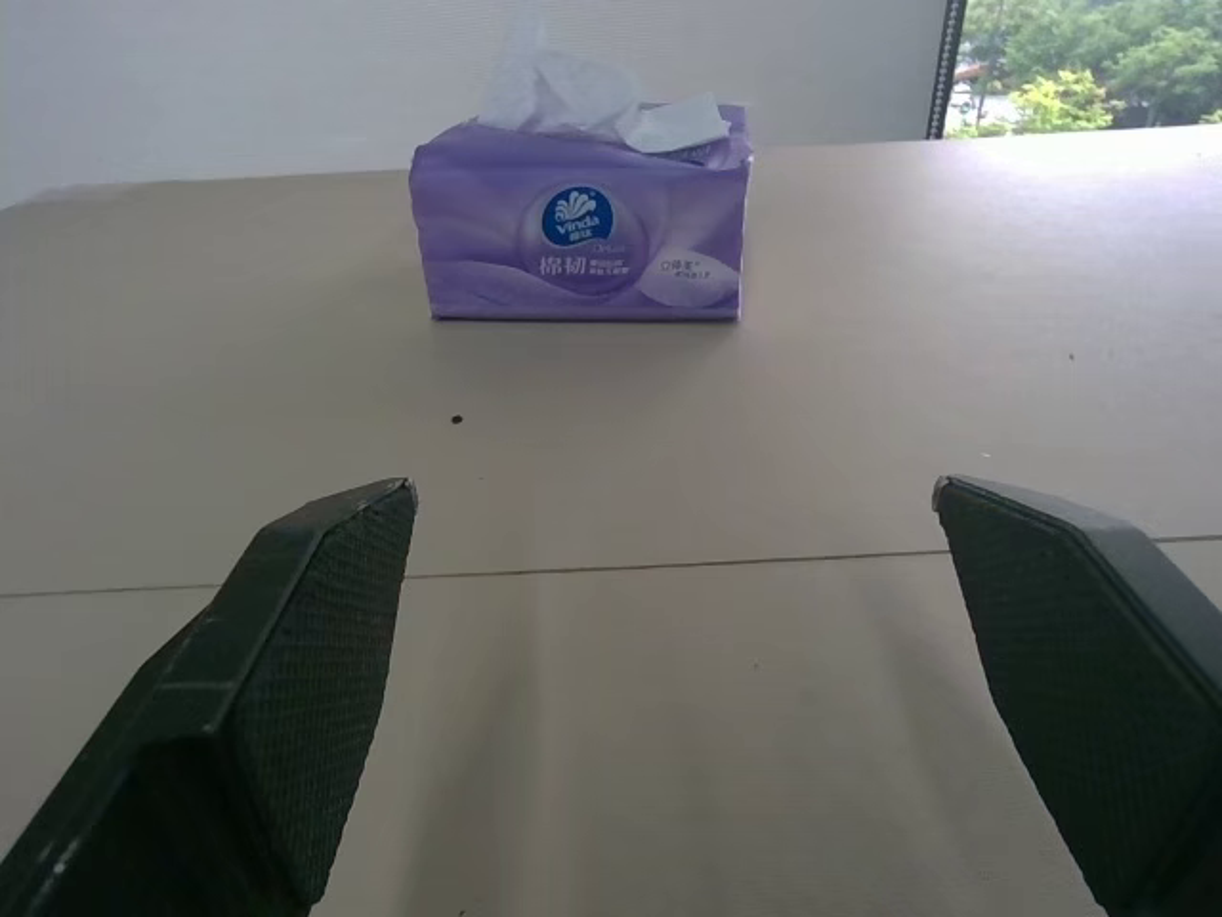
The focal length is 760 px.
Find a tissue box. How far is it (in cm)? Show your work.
Position in the image: (579, 226)
Endpoints: (415, 213), (743, 213)
Apparent size = 743 − 415 = 328 px
Real size ≈ 11.3 cm
Distance = focal length × real size / apparent size = 760 × 11.3 / 328 = 26.2 cm
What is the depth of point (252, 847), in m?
0.062
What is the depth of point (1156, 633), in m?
0.062
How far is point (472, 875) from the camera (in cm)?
11.6
